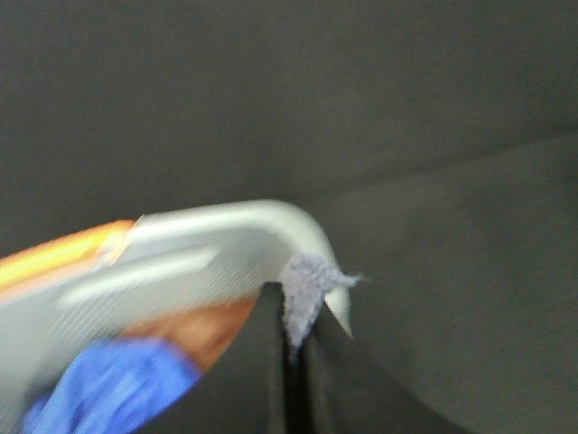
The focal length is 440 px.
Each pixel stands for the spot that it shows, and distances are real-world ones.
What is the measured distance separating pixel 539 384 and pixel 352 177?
11.60 inches

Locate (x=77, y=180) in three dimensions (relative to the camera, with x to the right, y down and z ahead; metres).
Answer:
(-0.226, -0.018, 0.482)

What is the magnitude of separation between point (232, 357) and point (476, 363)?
0.458m

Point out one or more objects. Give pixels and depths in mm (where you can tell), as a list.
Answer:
- grey basket (227, 221): 290 mm
- blue cloth (109, 390)
- grey-lavender towel (306, 283): 109 mm

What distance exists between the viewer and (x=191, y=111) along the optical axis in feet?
1.587

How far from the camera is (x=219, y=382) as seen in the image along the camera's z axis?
7.3 centimetres

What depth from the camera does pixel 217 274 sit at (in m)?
0.344

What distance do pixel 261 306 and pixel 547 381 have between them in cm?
47.5

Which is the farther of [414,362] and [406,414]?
[414,362]

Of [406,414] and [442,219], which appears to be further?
[442,219]

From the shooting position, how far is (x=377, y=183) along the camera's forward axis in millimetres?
566

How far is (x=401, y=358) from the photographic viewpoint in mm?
467

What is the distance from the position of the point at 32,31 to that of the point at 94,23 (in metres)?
0.056

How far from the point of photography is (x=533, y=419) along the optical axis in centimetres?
43.8

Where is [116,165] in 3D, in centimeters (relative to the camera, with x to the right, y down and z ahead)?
(-18.7, -3.4, 48.8)

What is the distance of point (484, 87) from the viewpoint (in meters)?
0.541

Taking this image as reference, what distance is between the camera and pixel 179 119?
0.484 meters

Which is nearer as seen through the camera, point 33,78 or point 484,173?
point 33,78
